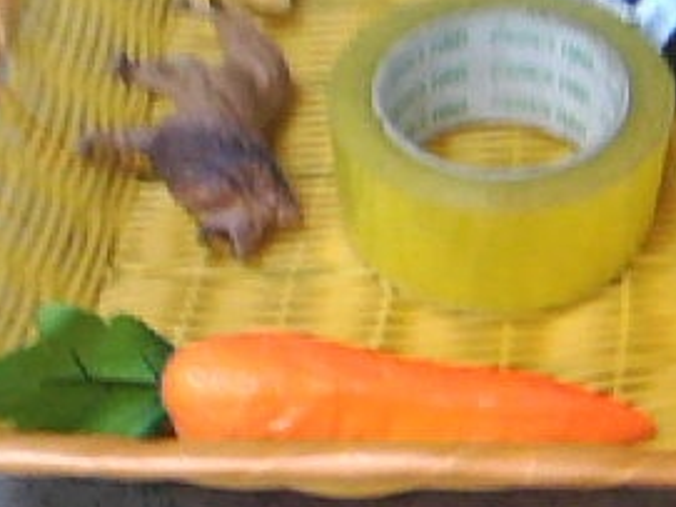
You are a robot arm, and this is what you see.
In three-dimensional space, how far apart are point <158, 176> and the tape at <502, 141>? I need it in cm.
~12.5 cm

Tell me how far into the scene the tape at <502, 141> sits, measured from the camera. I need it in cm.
The tape at <502, 141> sits about 45.0 cm away.

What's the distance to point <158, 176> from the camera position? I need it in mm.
419 mm.

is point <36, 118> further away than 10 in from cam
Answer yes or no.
Yes

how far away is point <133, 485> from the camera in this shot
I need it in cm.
Around 37.6 cm.

